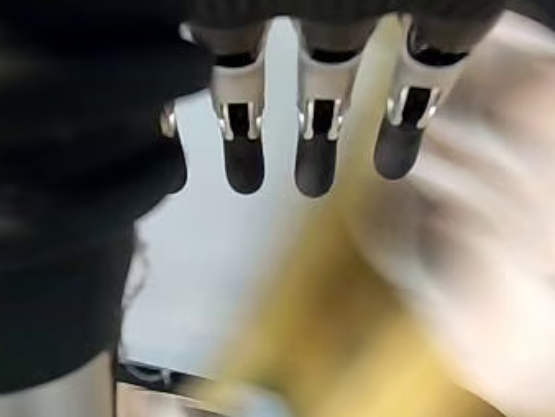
Which one's nearer, the point at (467, 45) or the point at (409, 388)?
Options: the point at (409, 388) | the point at (467, 45)
the point at (467, 45)
How far is the point at (137, 114) from where the picture was taken?
Options: 6 centimetres | 11 centimetres | 3 centimetres
6 centimetres
Give me the depth of the point at (12, 297).
Options: 16 centimetres | 29 centimetres | 5 centimetres | 9 centimetres
5 centimetres
